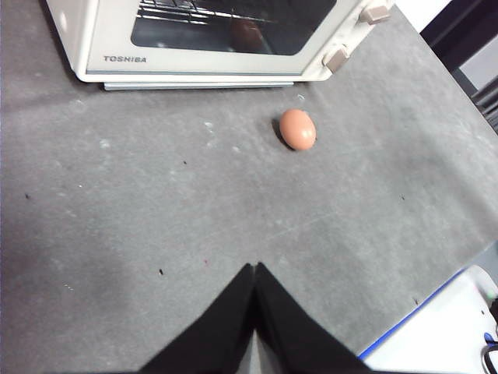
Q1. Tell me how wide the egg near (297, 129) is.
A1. about 4.7 centimeters

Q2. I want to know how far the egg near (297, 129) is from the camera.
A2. about 45.6 centimeters

